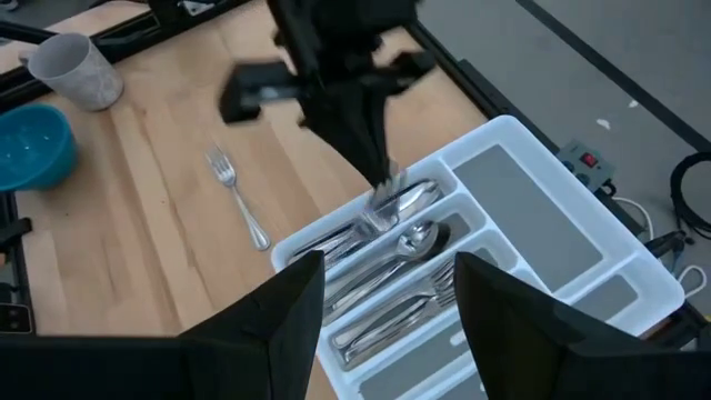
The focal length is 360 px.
<question>Which has more distance from the camera: the point at 434,345 or the point at 503,157?</question>
<answer>the point at 503,157</answer>
<question>Of the two, the point at 538,118 and the point at 533,211, which is closest to the camera?</question>
<answer>the point at 533,211</answer>
<question>How far from the camera would you say the point at 386,218 is? Roughly is fine.</question>
<answer>19 in</answer>
